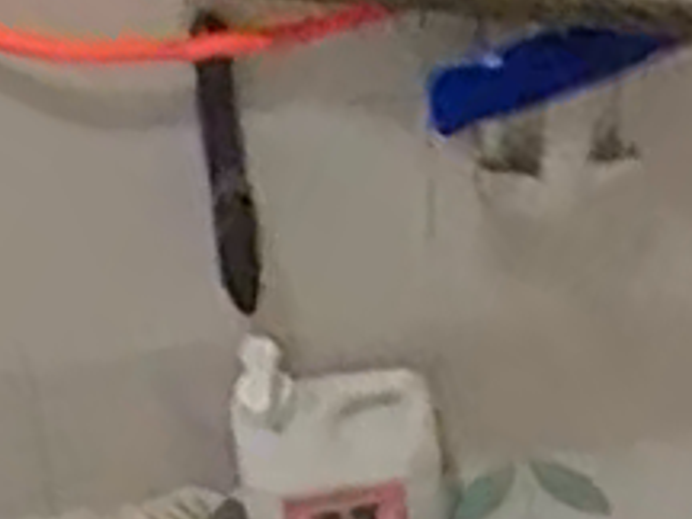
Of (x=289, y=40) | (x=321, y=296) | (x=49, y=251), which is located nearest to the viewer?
(x=289, y=40)

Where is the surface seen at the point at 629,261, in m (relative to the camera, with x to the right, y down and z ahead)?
(0.225, 0.002, 1.471)

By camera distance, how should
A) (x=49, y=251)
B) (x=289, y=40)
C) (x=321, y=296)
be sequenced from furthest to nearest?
1. (x=321, y=296)
2. (x=49, y=251)
3. (x=289, y=40)

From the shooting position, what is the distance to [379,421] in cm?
140.9

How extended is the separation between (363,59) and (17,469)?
594 mm

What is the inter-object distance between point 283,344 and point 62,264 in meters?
0.165

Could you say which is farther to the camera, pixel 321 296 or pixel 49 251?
pixel 321 296

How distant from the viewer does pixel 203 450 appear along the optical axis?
1.537m

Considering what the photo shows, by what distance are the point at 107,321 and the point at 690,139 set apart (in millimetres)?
457

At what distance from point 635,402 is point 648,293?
97 mm

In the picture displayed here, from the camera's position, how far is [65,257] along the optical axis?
4.364 feet

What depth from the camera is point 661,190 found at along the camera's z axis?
1442mm

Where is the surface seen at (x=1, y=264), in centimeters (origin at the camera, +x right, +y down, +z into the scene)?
(-24.1, 0.3, 134.8)

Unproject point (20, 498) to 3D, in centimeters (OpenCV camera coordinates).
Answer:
(-26.7, 19.6, 158.8)

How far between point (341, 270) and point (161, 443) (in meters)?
0.229

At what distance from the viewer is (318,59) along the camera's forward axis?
118.0 centimetres

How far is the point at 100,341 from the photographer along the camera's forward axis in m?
1.367

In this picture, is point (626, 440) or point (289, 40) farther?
point (626, 440)

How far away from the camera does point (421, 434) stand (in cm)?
141.5

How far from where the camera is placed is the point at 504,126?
124.8 cm

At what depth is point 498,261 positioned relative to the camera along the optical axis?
1.333 meters

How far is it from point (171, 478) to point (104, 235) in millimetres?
302
